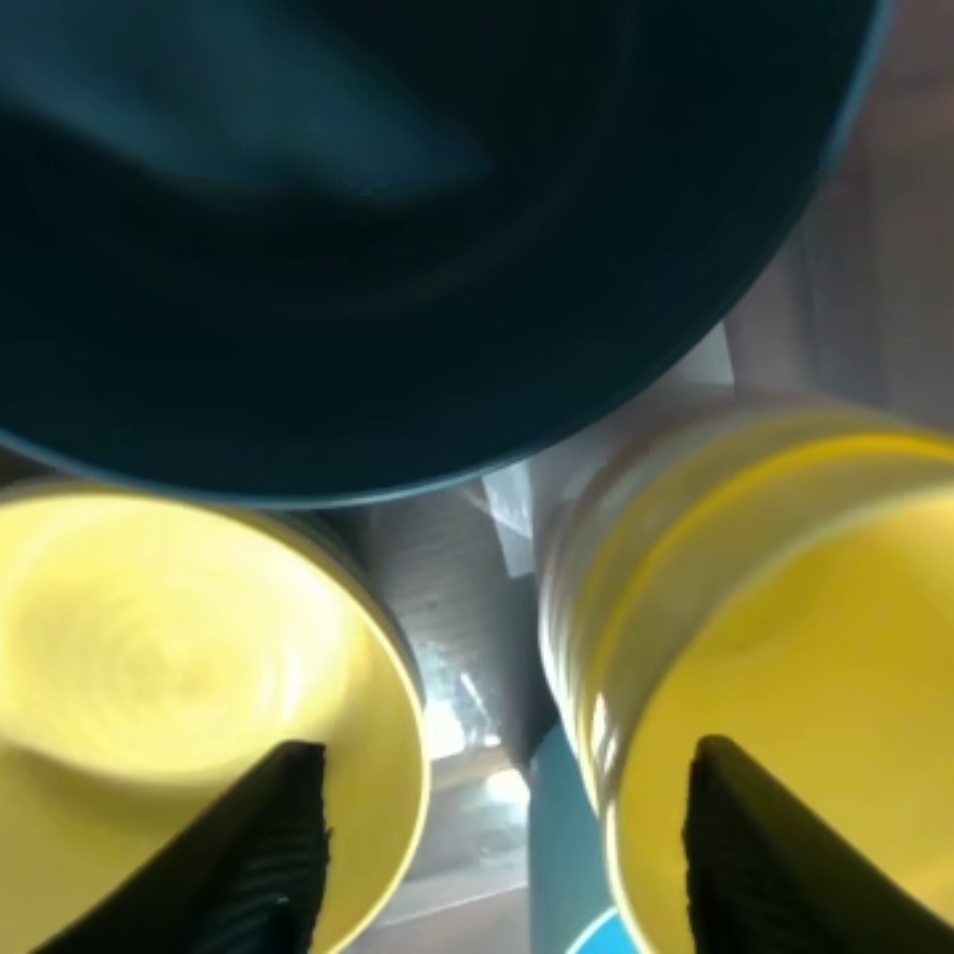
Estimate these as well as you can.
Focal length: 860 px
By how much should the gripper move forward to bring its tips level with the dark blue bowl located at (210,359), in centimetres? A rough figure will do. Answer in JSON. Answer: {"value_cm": 8}
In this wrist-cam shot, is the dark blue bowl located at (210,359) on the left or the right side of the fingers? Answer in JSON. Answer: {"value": "left"}
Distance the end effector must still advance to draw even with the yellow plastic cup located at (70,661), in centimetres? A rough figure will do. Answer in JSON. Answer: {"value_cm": 10}
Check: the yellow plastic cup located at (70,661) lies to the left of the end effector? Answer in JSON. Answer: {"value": true}
